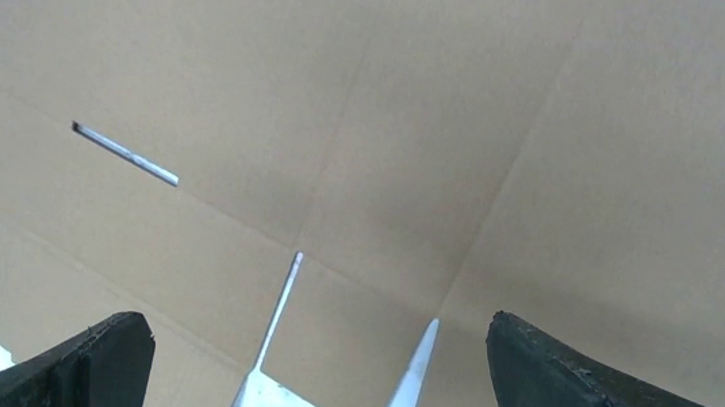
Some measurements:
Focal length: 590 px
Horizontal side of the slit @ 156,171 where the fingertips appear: right
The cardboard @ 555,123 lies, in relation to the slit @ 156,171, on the right side of it in the image.
